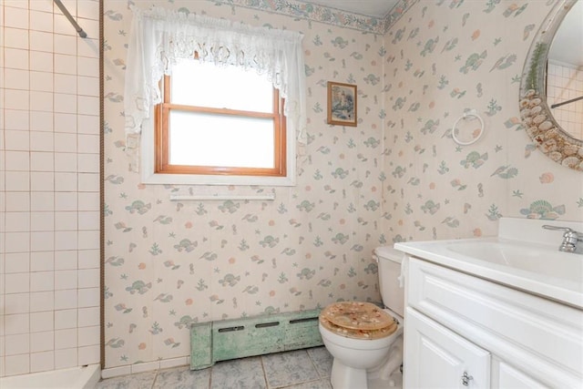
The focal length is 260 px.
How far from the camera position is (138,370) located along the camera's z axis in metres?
1.54

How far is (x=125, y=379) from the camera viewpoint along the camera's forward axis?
1.48 m

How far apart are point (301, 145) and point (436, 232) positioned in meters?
1.00

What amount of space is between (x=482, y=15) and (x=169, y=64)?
1.67 m

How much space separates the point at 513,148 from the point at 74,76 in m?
2.25

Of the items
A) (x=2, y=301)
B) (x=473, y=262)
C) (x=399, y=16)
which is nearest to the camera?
(x=473, y=262)

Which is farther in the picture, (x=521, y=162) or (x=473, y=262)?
(x=521, y=162)

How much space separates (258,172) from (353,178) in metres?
0.70

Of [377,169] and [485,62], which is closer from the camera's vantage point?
[485,62]

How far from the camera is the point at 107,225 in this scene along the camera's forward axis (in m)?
1.51

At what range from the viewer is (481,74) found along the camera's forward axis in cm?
125

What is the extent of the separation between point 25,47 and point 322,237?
202 cm

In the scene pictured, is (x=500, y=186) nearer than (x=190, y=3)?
Yes

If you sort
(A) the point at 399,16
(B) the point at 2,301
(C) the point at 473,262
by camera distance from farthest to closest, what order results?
(A) the point at 399,16
(B) the point at 2,301
(C) the point at 473,262

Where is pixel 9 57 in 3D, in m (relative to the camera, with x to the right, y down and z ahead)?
(-1.48, -0.72, 1.35)

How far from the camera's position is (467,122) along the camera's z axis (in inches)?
51.9

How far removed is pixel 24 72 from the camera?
1.37m

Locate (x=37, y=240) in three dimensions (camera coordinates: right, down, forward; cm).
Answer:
(-138, 25, 140)

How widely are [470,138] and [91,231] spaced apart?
6.94 feet

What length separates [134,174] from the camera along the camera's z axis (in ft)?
5.04

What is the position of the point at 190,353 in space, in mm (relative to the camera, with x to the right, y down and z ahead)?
(-609, 965, 1560)

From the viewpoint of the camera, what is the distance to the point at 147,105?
1.51m

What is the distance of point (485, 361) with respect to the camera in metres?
0.68
